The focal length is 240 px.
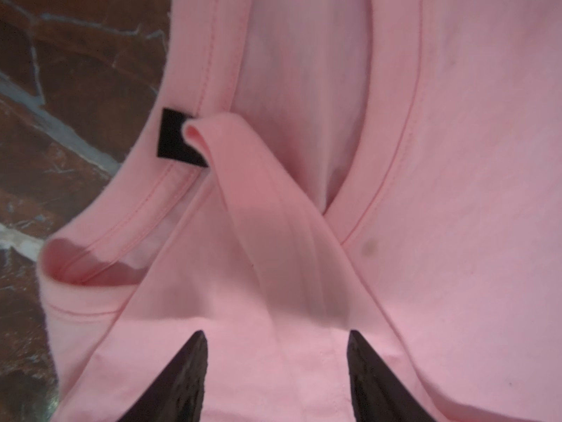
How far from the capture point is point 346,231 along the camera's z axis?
10.1 centimetres

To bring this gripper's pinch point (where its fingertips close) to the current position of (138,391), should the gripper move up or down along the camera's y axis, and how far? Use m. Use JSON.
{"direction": "down", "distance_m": 0.036}

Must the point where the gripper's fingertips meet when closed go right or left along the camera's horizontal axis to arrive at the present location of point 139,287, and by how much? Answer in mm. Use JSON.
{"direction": "left", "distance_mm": 60}

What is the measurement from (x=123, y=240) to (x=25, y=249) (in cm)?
4.5

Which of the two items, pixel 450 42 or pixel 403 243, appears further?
pixel 403 243

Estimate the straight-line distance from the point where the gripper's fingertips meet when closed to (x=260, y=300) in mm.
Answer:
19

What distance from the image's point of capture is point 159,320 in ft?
0.350

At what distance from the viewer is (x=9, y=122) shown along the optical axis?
3.42 inches

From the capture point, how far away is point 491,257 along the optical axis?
10.2cm

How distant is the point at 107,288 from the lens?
0.101 m

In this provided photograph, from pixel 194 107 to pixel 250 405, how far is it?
14.1cm

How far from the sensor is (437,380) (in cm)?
12.4

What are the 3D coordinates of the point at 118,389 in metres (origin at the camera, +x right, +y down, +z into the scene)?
(-0.083, 0.085, 0.119)

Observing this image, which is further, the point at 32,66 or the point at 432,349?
the point at 432,349

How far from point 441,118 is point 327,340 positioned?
0.098 m

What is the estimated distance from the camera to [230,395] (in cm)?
12.5

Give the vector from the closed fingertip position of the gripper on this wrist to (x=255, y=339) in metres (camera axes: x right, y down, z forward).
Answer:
(-0.010, 0.008, 0.020)

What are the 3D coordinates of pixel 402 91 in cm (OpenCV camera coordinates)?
(4.3, -4.0, 8.5)

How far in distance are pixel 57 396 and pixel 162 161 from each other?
0.475ft

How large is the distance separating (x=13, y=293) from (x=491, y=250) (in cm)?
21.7

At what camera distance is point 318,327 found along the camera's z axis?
109mm

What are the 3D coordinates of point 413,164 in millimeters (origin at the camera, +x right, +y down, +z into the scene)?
(51, -17, 92)

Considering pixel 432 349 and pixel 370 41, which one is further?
pixel 432 349

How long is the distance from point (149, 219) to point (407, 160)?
10.7 centimetres

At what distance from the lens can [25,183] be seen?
9.4 centimetres
